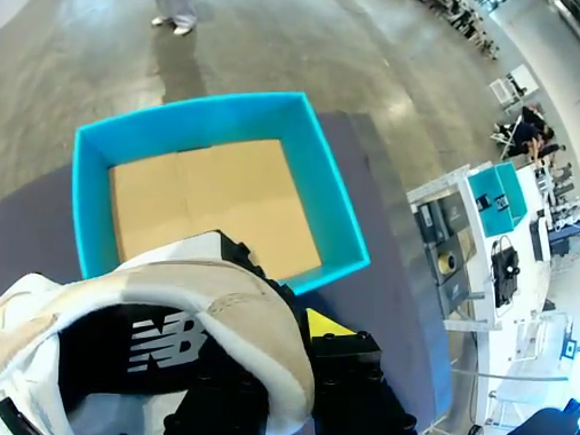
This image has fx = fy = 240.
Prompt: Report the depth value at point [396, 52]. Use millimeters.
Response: 2438 mm

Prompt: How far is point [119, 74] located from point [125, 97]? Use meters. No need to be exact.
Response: 0.27 m

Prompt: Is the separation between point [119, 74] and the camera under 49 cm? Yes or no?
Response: no

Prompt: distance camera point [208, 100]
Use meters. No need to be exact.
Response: 0.31 m

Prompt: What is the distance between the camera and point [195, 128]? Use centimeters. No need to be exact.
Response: 36 cm

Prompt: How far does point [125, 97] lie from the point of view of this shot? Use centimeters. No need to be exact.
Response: 114 cm

